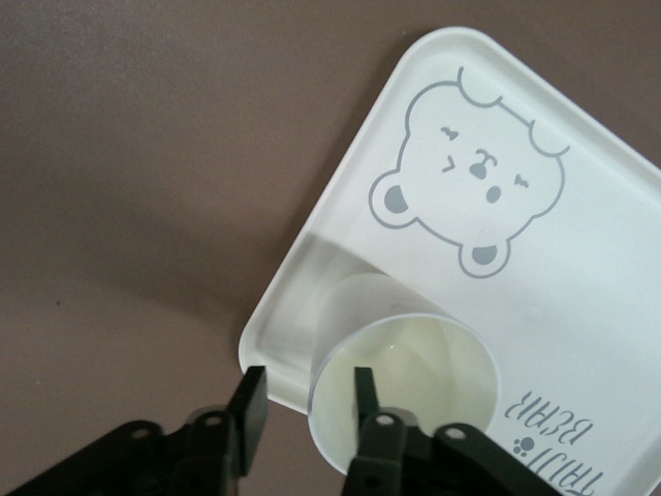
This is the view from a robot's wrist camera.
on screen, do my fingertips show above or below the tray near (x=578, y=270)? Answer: below
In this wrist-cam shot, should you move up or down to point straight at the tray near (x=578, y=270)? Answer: up
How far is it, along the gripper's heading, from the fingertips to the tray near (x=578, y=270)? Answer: 81mm
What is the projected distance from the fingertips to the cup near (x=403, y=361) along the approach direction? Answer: 64mm
